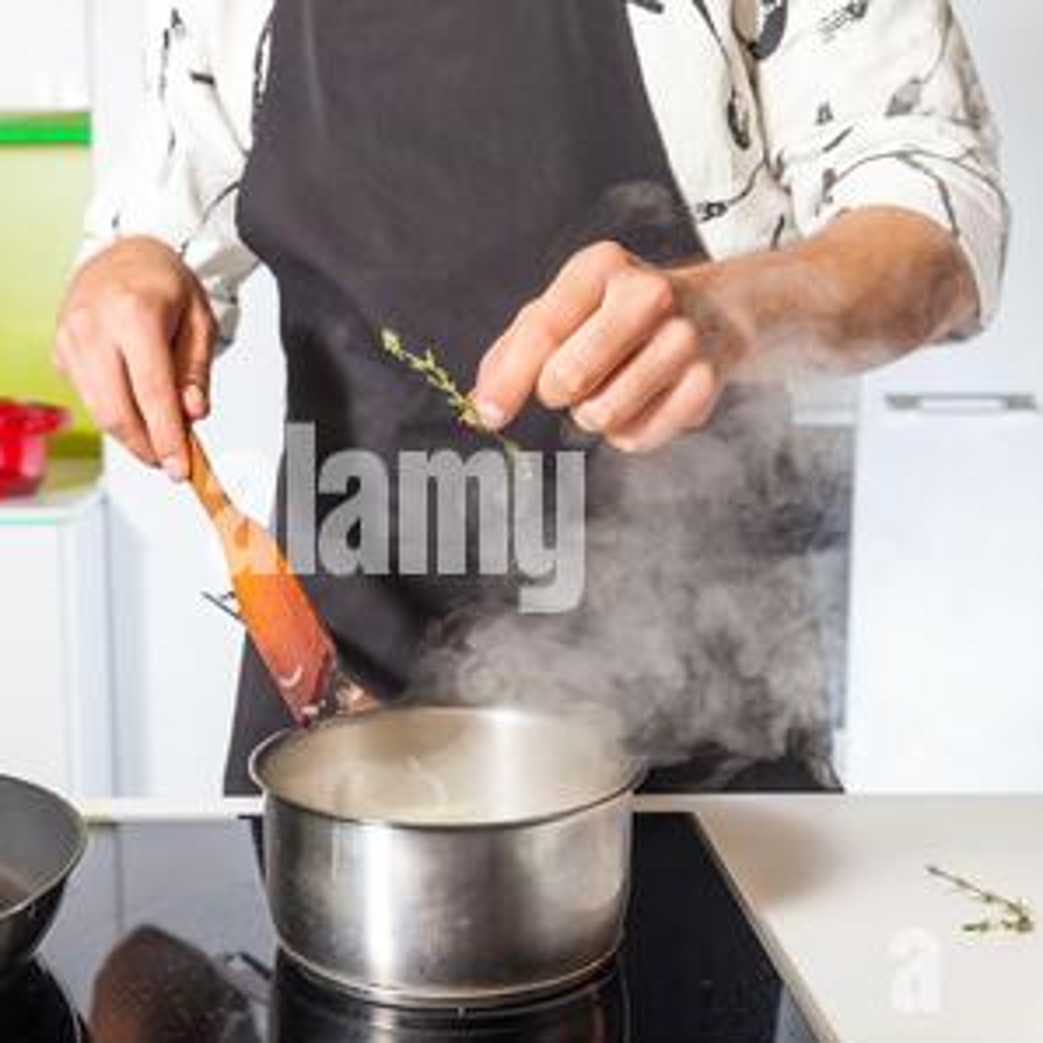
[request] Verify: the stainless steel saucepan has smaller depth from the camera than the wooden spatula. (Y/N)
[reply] Y.
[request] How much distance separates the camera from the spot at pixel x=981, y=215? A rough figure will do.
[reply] I'd say 1.4 m.
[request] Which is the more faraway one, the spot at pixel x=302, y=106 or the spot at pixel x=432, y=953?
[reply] It would be the spot at pixel x=302, y=106.
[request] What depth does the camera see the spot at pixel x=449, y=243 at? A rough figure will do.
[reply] It's about 1.7 m away.
